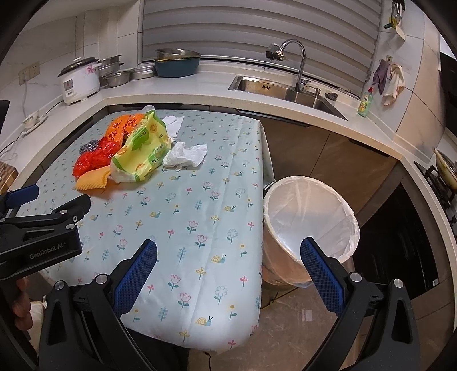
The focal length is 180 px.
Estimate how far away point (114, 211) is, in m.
0.288
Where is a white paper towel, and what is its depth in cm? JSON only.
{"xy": [180, 156], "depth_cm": 36.8}
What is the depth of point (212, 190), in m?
0.349
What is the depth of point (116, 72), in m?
0.766
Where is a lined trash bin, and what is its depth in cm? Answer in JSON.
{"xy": [302, 207], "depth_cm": 50.2}
